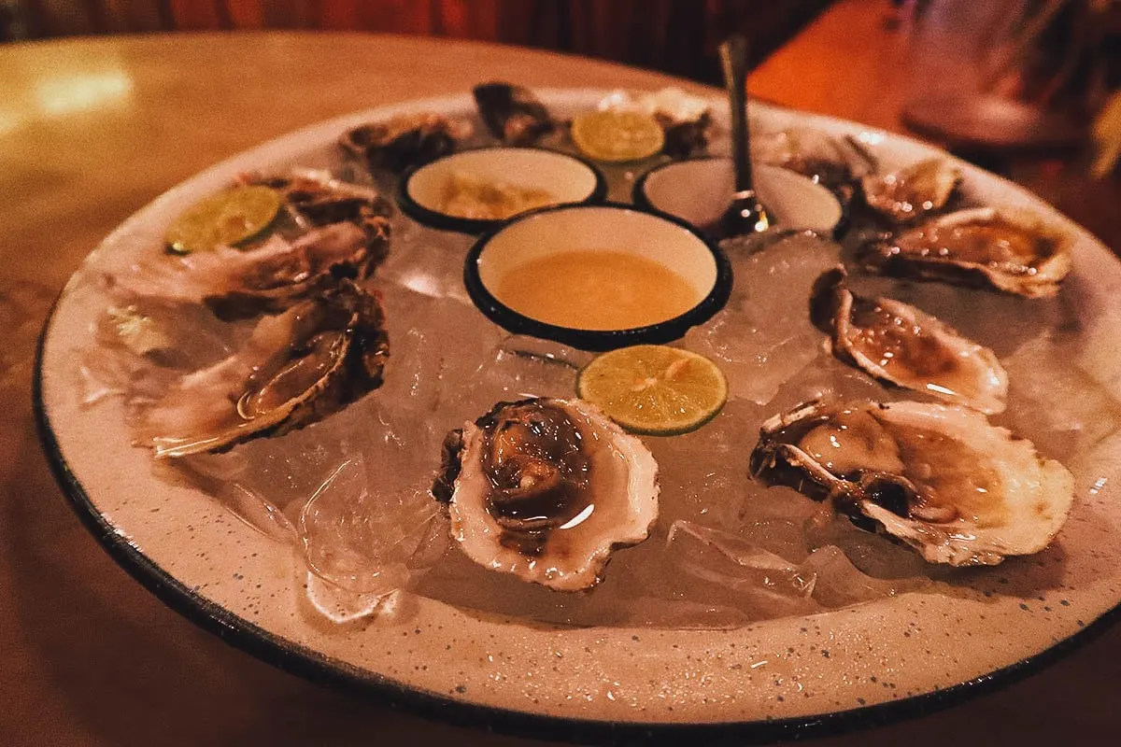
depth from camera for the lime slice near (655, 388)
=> Approx. 27.4 cm.
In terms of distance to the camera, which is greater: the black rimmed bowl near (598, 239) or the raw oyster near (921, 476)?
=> The black rimmed bowl.
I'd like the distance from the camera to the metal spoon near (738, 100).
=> Approx. 40.3 cm.
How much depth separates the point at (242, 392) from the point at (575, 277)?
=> Approx. 8.1 cm.
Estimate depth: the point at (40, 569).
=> Approx. 26.1 cm.
